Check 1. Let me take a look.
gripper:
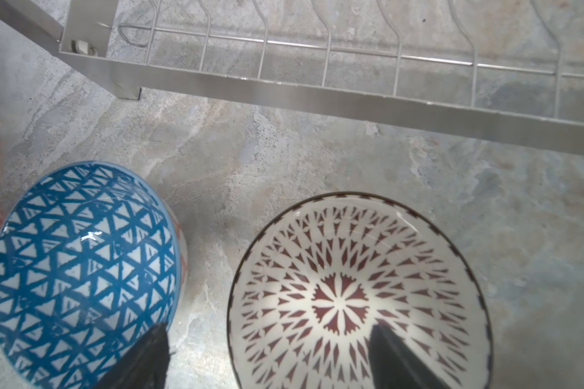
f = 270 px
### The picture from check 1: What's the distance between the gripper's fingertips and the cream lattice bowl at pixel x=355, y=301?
approximately 9.3 centimeters

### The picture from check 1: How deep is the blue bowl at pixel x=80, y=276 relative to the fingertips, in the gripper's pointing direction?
approximately 8.3 centimeters

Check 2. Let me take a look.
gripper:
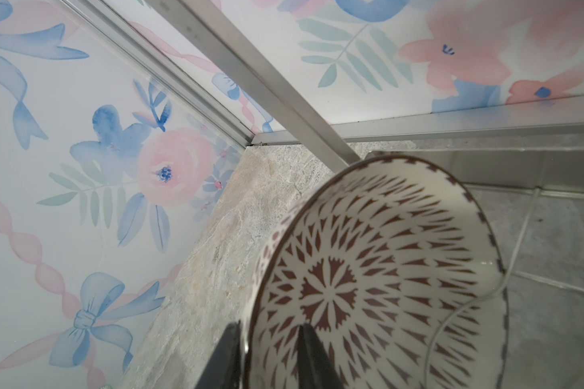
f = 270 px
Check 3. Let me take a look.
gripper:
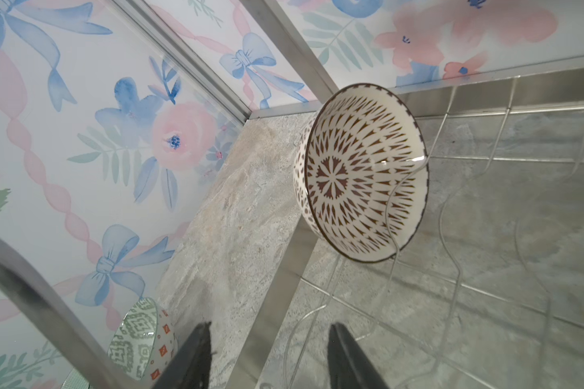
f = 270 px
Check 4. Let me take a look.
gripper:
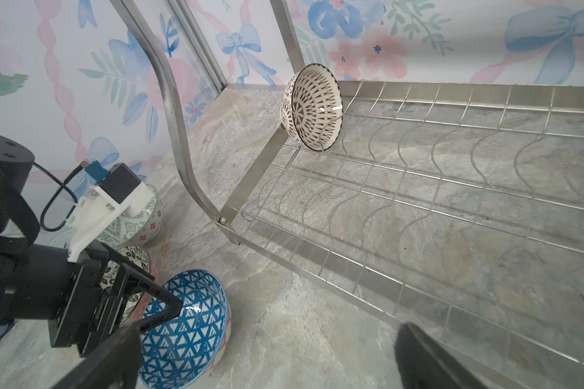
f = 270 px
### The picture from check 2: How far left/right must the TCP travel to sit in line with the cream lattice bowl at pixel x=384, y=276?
5.9 centimeters right

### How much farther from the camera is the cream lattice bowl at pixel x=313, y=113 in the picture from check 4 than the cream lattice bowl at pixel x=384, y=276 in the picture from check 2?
29.8 centimeters

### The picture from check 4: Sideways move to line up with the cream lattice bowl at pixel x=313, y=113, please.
7.5 centimeters right

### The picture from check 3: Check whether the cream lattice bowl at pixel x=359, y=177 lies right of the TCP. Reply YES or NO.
YES

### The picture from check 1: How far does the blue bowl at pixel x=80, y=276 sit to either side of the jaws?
13.2 centimeters left

